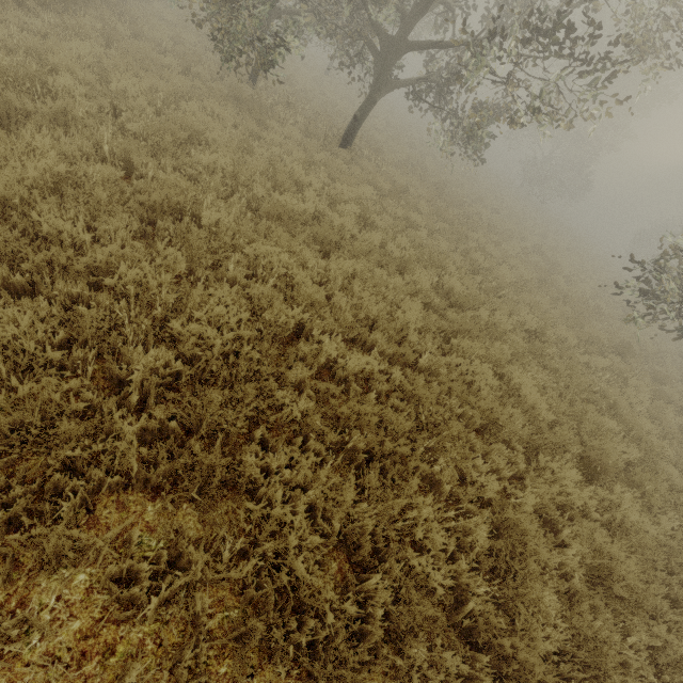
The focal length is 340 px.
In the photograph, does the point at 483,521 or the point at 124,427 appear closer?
the point at 124,427

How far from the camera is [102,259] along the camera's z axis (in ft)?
12.0

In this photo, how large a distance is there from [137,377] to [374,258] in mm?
5269

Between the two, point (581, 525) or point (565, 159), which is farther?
point (565, 159)

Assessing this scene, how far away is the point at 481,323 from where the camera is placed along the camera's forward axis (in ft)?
24.0

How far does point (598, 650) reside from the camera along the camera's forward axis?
10.5 ft

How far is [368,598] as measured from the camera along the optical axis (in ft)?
9.53

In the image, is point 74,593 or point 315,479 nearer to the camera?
point 74,593

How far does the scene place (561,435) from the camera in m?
5.32

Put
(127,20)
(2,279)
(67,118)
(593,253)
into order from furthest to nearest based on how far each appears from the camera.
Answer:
(593,253) > (127,20) > (67,118) > (2,279)

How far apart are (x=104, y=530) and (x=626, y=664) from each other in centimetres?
531

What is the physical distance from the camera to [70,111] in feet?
16.9

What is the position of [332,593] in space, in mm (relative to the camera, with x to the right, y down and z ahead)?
(-64, 1767, 2391)

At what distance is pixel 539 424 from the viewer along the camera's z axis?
18.6ft

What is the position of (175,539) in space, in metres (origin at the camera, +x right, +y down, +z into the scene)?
(-1.22, 1.45, 2.50)

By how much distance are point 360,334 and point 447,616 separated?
11.8 ft

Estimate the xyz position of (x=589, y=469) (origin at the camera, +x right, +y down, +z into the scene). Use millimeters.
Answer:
(4076, 2095, 5609)

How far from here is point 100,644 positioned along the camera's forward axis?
215cm

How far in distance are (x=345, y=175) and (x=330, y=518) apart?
360 inches

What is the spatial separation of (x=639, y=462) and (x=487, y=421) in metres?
3.90

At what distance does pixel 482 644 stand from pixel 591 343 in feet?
33.1

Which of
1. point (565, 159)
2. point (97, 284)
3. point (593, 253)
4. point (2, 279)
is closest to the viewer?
point (2, 279)

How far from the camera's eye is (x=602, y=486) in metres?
5.54
